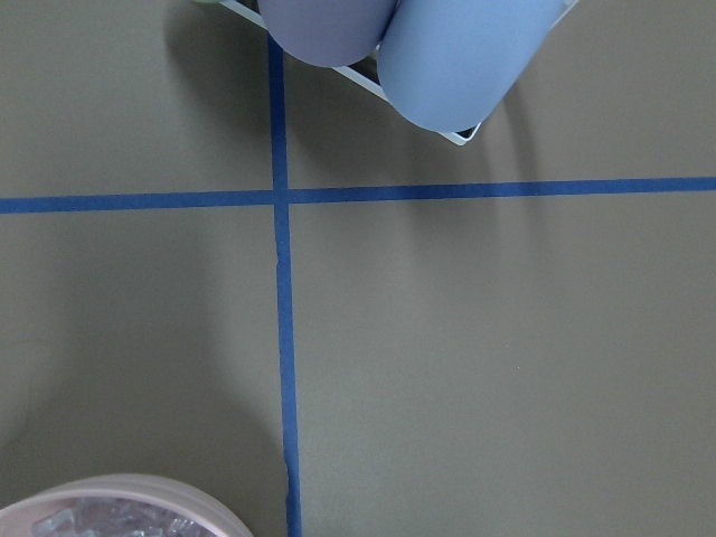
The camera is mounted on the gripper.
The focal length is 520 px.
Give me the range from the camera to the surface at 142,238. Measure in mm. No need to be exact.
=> 346 mm
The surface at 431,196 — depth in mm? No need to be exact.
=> 363 mm
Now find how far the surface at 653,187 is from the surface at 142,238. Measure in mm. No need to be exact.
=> 363 mm
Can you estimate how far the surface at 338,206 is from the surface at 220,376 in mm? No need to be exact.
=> 141 mm
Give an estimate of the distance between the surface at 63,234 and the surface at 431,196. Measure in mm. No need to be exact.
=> 249 mm
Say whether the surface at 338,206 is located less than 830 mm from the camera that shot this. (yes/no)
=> yes
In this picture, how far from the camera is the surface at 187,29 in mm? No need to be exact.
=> 348 mm
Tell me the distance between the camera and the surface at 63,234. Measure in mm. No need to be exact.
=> 341 mm
